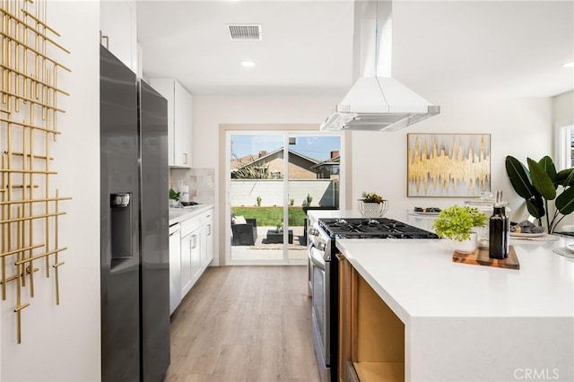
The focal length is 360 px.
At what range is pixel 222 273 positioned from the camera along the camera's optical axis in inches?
190

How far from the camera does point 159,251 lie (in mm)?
2002

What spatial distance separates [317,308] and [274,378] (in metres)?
0.50

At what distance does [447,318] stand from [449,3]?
252cm

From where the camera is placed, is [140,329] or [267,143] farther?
[267,143]

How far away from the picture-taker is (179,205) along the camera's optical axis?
4.63 m

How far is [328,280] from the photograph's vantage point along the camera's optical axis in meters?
2.03

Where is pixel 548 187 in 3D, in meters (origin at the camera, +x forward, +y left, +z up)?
(4.58, -3.30, 0.04)

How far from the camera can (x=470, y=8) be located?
8.80 ft

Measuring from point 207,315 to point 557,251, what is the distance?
2.70 meters

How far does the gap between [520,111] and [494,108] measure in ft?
1.22

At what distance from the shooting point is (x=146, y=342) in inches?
72.2

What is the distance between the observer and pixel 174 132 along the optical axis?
4387mm

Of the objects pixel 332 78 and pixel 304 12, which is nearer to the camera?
pixel 304 12

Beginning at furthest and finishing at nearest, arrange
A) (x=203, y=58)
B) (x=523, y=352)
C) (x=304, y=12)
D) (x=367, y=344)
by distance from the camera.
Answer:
(x=203, y=58)
(x=304, y=12)
(x=367, y=344)
(x=523, y=352)

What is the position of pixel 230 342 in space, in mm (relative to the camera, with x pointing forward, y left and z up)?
(2732, 422, -1144)

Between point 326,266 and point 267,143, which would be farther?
point 267,143

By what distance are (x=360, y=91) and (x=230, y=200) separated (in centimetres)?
332

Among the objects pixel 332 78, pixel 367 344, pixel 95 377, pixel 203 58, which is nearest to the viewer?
pixel 95 377

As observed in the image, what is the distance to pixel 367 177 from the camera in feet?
17.4

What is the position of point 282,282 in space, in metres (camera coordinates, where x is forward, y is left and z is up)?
(4.41, 0.06, -1.11)

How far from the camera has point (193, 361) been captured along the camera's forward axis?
2.45 meters

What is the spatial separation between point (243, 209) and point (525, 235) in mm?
3871
